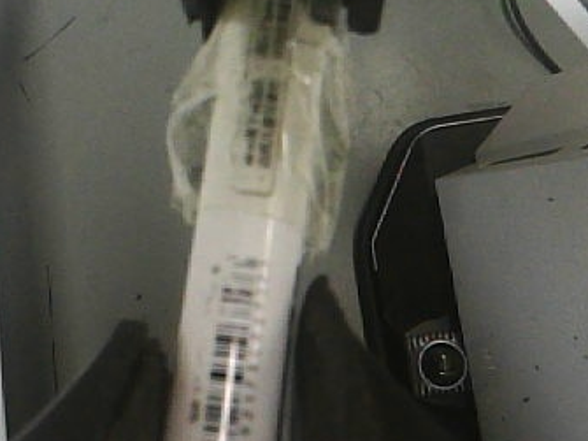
Depth of the point at <281, 71> from the viewer, in centimeters? Leave out the unit.
11.7
What depth would a depth sensor at the camera report for the point at <62, 46>, in centimeters? Leave out the unit.
113.7
Distance between the point at <364, 368> and the point at <62, 46> please
Use centimeters. Leave out the unit.
111.2
How far is the point at <466, 364> from where the picture was taken, in centimeters? Leave out the unit.
89.2
The point at <271, 43> or the point at <564, 369>: which one is nearer the camera?
point at <271, 43>
